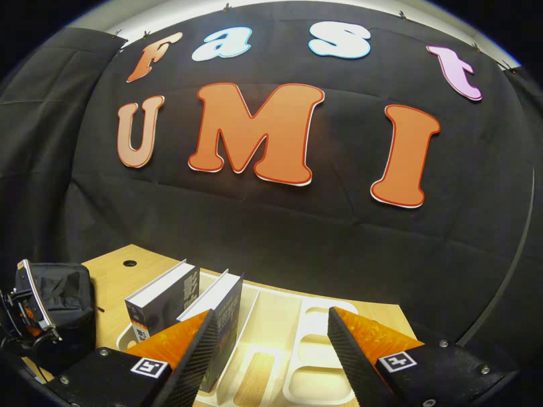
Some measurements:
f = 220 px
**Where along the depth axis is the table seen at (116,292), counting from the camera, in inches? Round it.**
17 in

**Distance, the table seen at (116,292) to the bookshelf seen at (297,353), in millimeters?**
536 mm

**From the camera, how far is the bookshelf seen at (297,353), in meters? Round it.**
0.20 m

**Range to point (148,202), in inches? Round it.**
27 in

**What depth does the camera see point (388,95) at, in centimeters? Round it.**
42 cm

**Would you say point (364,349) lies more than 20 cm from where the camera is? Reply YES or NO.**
NO

